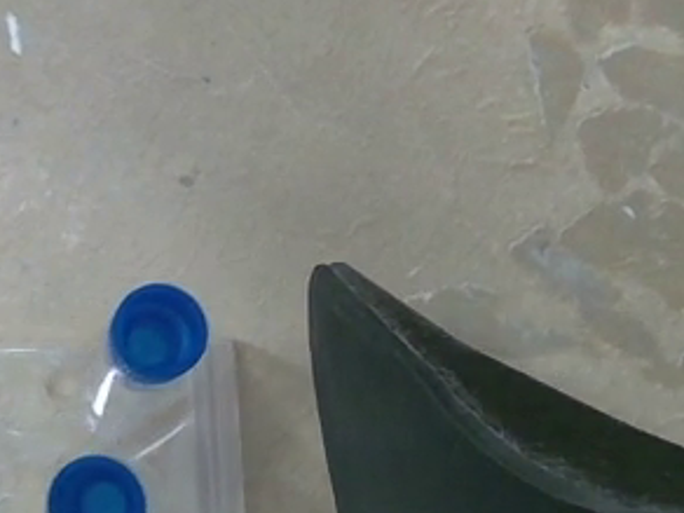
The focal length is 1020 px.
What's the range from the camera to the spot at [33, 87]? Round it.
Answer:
Maybe 22 cm.
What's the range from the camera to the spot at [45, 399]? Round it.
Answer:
Maybe 22 cm.
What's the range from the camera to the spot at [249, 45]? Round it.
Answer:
Maybe 22 cm.
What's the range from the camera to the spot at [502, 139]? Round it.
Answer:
Maybe 22 cm.
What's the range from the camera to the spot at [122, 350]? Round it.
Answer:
Maybe 13 cm.
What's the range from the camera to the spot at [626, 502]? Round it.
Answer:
Maybe 7 cm.
